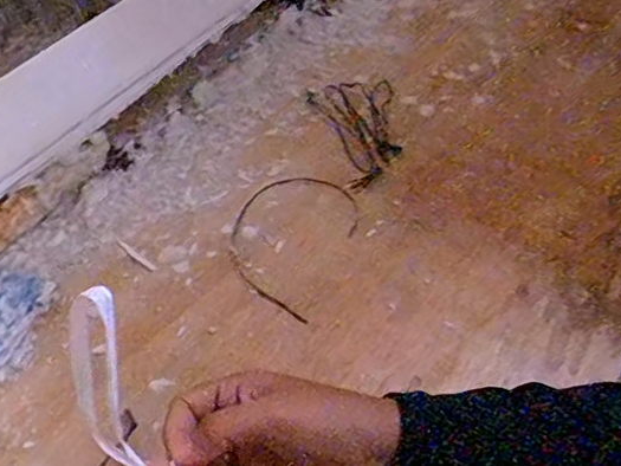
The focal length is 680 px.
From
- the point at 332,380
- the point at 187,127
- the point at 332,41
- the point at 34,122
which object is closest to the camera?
the point at 332,380

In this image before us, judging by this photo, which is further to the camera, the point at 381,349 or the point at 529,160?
the point at 529,160

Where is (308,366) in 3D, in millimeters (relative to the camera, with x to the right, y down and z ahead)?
(-2, 94, 482)

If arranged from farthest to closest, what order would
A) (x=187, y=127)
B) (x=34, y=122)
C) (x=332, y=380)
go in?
(x=187, y=127) → (x=34, y=122) → (x=332, y=380)

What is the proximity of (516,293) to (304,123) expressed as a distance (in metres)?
0.265

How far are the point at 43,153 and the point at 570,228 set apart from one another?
0.441 m

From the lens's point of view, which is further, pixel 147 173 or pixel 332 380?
pixel 147 173

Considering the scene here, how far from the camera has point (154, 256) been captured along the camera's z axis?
556mm

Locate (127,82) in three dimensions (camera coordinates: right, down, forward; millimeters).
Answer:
(-171, -140, 630)

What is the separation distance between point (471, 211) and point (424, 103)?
160 mm

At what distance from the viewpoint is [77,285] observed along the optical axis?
53.7 centimetres

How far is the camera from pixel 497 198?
0.581 metres

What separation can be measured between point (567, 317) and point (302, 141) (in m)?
0.284

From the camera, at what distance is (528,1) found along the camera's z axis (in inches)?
32.09

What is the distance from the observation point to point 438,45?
2.482 feet

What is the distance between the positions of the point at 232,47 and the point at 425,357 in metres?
0.412

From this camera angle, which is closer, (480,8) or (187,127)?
(187,127)

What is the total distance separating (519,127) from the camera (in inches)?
25.02

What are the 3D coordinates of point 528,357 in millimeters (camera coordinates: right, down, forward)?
(151, 87, 480)

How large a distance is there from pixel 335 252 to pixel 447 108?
8.68 inches

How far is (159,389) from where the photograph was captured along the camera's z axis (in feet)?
1.537

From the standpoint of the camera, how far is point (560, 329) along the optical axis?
0.497 metres

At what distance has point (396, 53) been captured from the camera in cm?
74.8
